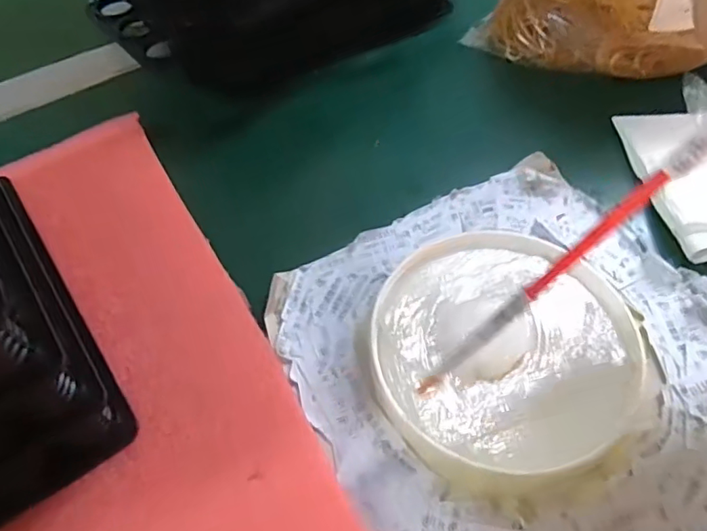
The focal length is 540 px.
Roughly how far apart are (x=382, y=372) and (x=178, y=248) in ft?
0.421

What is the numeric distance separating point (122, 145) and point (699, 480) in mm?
337

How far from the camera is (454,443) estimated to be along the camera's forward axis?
0.729 feet

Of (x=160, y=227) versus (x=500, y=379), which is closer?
(x=500, y=379)

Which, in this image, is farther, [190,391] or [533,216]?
[533,216]

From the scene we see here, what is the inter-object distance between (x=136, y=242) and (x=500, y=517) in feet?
0.707

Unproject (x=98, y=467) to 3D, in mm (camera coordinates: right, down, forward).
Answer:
(-107, 85, 224)

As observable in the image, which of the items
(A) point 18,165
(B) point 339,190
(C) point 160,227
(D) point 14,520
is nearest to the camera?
(D) point 14,520

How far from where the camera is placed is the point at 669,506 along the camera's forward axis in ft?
0.707

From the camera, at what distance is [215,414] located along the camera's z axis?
235mm

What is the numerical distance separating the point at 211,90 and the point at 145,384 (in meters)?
0.206

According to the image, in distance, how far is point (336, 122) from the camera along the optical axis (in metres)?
0.403

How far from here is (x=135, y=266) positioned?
0.274 m

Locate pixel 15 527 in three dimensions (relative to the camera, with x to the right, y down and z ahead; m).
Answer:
(-0.131, 0.102, 0.208)

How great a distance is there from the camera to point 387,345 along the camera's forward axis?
0.248 m

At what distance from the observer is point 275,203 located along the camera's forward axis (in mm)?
390

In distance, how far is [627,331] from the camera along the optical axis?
245 mm

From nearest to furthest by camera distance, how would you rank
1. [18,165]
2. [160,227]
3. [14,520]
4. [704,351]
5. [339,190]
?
[14,520], [704,351], [160,227], [18,165], [339,190]

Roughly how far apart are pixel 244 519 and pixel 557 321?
0.536ft

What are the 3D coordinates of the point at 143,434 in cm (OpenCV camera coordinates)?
(-9.1, 7.3, 23.2)

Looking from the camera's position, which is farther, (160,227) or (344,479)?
(160,227)

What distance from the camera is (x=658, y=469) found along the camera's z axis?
0.224m
